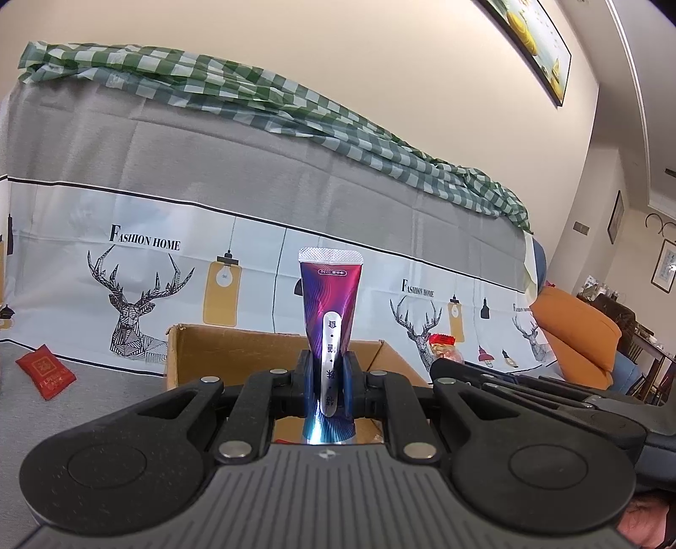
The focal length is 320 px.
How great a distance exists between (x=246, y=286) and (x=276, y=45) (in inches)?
22.46

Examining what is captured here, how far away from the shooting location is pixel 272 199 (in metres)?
0.554

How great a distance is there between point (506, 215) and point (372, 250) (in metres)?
0.665

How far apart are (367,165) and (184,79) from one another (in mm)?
412

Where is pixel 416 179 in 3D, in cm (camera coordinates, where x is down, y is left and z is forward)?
(-25.1, -21.0, 71.9)

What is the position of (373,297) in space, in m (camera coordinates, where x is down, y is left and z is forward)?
(0.031, -0.094, 0.679)

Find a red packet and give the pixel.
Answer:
(45, 372)

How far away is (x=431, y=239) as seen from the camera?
78.2 cm

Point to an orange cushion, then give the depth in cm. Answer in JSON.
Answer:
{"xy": [579, 338], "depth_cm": 93.7}

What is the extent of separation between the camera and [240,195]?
20.63 inches

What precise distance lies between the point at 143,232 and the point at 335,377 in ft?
1.483

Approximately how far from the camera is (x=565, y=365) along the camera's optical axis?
894mm

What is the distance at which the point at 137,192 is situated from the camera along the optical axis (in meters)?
0.430

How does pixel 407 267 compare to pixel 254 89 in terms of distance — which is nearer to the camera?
pixel 254 89

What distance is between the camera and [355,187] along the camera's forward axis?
0.641 metres

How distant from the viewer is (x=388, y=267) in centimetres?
70.5

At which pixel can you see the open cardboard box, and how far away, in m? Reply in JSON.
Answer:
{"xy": [220, 351], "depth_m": 0.316}

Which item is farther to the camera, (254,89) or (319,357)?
(254,89)

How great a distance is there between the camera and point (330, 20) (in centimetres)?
60.1

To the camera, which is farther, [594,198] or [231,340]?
[594,198]
